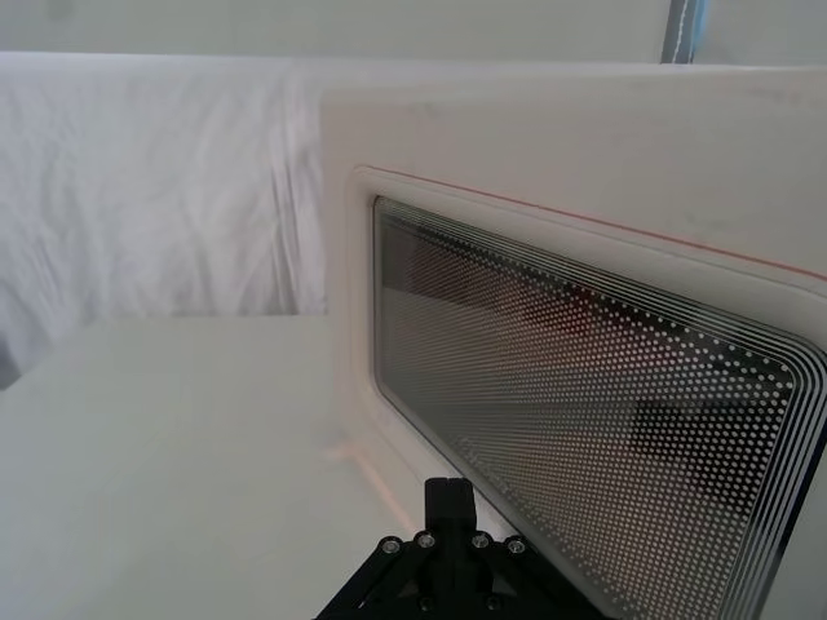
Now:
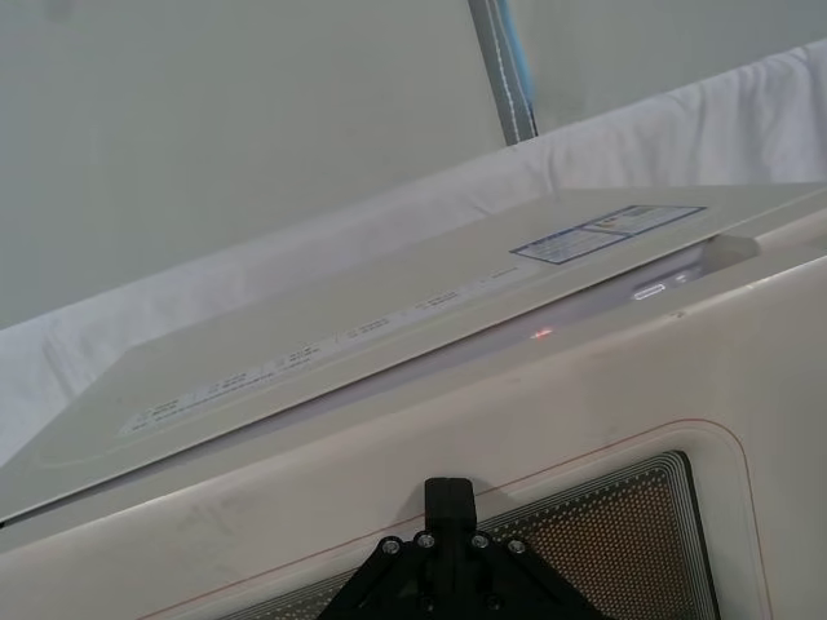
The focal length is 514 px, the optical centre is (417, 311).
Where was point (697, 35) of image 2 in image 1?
out of view
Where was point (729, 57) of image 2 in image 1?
out of view
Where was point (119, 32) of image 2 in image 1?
out of view
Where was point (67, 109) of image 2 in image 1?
out of view
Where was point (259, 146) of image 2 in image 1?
out of view
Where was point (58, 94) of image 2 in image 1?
out of view
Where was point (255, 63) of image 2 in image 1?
out of view
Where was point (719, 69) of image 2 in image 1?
out of view
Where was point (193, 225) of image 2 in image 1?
[380, 47]
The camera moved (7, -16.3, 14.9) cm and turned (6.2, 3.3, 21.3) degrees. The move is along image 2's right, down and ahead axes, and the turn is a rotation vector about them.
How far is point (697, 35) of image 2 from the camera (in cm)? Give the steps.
In image 1: out of view, so can't triangulate
Depth by eye: about 82.4 cm
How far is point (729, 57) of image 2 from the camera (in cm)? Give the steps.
In image 1: out of view, so can't triangulate
Depth by eye: about 83.6 cm
